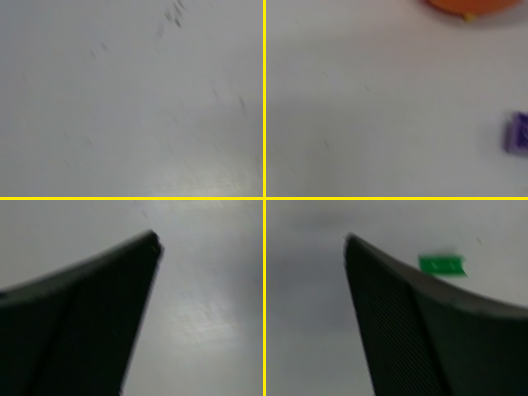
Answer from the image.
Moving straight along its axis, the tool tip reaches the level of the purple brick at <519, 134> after 5.5 inches.
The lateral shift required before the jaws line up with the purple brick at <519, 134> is 8.8 inches to the right.
